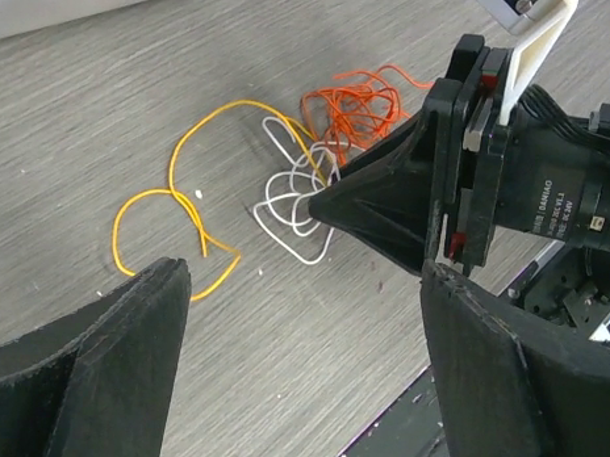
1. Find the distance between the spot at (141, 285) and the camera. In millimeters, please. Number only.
121
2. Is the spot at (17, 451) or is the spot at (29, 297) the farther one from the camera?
spot at (29, 297)
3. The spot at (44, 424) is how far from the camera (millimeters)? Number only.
71
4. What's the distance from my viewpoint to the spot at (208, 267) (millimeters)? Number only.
314
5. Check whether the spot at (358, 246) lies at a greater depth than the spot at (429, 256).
Yes
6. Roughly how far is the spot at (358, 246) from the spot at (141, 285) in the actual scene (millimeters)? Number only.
247
